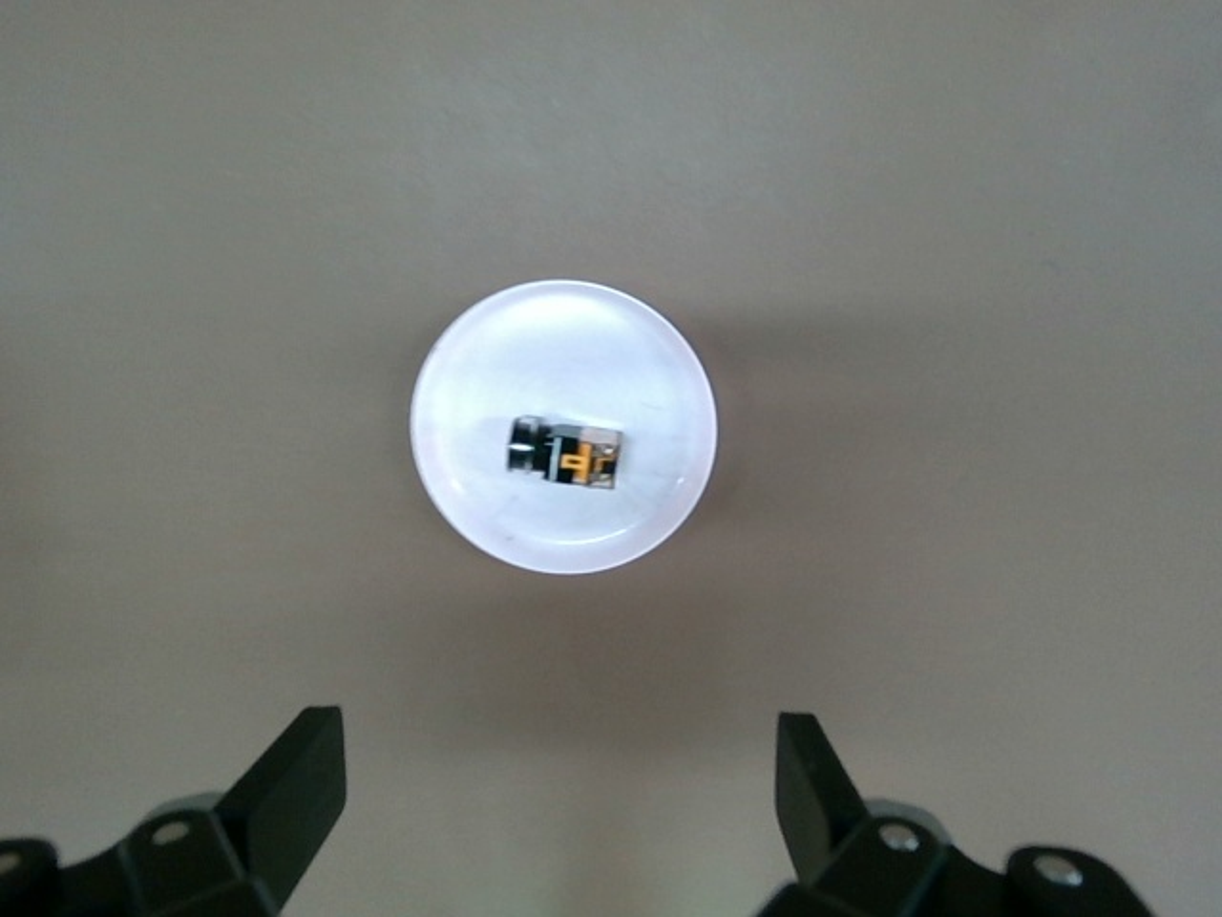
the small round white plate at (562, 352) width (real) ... 7.3 inches.
